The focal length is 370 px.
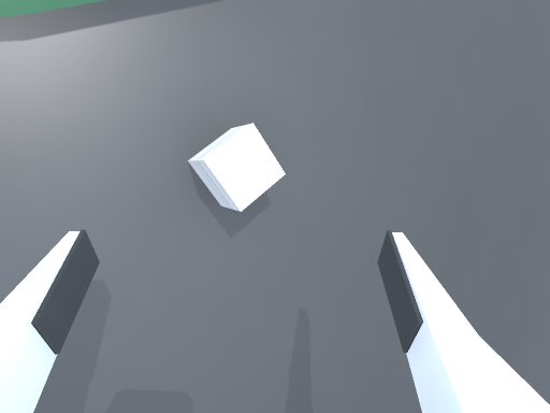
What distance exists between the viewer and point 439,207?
0.283 m

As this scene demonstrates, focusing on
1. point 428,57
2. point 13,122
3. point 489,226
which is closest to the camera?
point 13,122

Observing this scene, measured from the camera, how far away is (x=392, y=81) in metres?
0.249

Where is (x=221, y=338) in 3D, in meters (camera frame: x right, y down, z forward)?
(-0.030, 0.075, 0.209)

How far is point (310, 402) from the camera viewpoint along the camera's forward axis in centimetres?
24.4

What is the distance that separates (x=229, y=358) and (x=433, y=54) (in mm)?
246

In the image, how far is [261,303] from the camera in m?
0.219

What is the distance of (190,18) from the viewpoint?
0.603 feet

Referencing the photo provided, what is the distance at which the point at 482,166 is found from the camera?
0.302 m

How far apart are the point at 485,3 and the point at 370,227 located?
0.650 feet

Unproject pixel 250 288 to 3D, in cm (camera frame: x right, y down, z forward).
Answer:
(-1.4, 4.8, 21.5)

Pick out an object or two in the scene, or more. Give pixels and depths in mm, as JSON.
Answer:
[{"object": "block", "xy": [237, 167], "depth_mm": 172}]

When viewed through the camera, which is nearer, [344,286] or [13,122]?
[13,122]

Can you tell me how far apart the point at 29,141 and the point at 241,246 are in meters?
0.112

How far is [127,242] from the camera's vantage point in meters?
0.181

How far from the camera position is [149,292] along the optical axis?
188 mm

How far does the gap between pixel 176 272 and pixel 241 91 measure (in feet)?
0.336

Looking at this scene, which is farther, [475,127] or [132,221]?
[475,127]
